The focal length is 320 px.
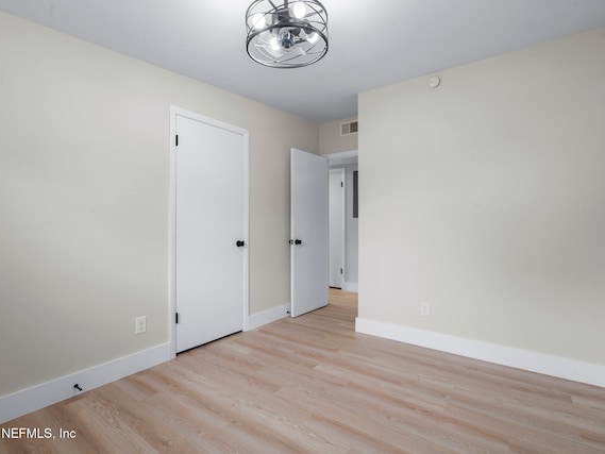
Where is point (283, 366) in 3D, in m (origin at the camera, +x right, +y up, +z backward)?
(-0.16, -1.14, -2.63)

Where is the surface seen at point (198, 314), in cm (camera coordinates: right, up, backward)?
(-99, -83, -304)

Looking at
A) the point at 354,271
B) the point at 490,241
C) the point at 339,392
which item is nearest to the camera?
the point at 339,392

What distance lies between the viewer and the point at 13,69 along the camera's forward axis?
6.52 feet

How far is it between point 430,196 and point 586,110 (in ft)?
4.04

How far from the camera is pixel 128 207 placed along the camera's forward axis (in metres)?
2.52

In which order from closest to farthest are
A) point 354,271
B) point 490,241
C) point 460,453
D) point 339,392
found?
point 460,453
point 339,392
point 490,241
point 354,271

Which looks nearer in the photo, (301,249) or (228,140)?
(228,140)

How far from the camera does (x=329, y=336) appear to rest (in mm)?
3316

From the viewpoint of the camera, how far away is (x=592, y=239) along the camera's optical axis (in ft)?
7.67

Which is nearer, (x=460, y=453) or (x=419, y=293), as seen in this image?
(x=460, y=453)

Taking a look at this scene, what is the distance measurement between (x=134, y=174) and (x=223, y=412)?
188 cm

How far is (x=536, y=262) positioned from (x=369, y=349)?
5.09 ft

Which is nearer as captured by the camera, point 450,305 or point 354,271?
point 450,305

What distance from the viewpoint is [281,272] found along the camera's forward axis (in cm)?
394

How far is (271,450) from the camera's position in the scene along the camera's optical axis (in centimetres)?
165

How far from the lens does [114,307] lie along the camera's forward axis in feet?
7.99

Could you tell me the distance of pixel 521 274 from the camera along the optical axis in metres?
2.59

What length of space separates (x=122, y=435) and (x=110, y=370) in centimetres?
76

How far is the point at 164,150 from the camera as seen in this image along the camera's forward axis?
9.05ft

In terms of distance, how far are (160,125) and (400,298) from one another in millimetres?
2729

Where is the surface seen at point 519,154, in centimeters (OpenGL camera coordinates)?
(174, 58, -259)

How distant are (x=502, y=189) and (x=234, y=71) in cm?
251
